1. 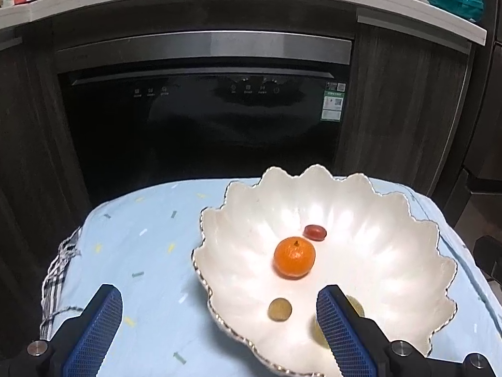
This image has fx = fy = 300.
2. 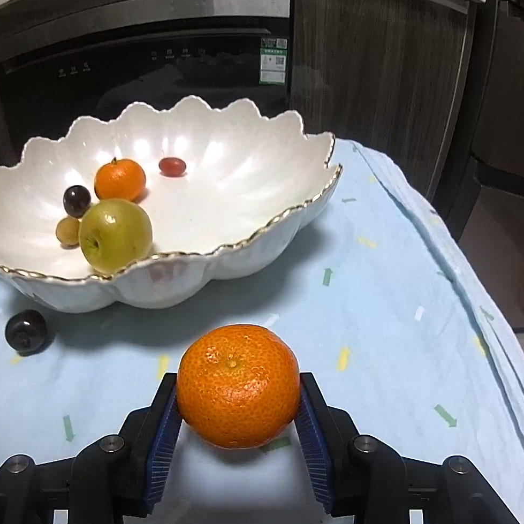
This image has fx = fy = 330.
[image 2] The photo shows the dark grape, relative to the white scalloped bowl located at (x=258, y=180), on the left.
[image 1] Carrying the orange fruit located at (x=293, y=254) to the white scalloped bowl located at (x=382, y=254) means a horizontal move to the right in the frame.
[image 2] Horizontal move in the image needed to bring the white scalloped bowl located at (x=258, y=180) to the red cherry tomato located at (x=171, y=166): left.
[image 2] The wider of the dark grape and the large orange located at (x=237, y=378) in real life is the large orange.
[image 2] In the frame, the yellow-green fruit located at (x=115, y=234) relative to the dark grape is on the right.
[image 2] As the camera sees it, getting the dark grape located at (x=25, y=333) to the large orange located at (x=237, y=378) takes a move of 124 millimeters to the right, 2 millimeters down and 66 millimeters back.
